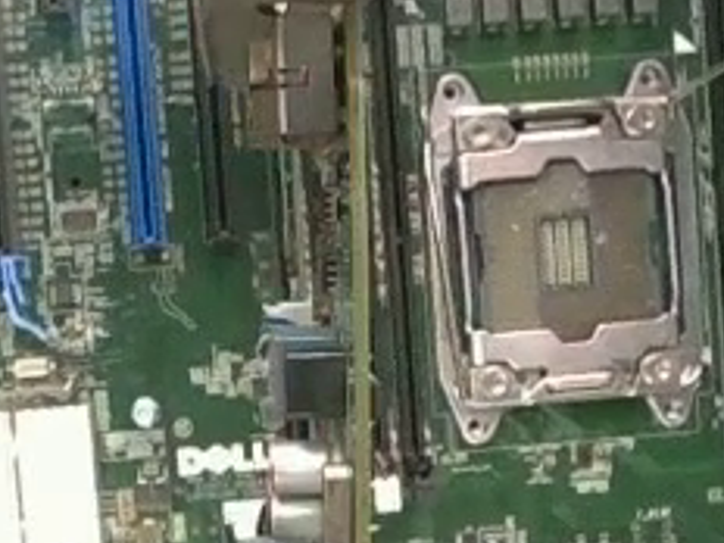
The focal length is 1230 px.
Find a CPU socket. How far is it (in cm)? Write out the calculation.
Pixel: (560, 204)
Edges: (555, 103), (573, 399)
Apparent size = sqrt((573 - 555)**2 + (399 - 103)**2) = 297 px
Physical size ~ 8.2 cm
Distance from the camera = focal length * physical size / apparent size = 1230 * 8.2 / 297 = 34.0 cm
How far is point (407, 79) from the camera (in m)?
0.34
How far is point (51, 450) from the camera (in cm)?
33.9
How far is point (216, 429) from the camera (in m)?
0.34
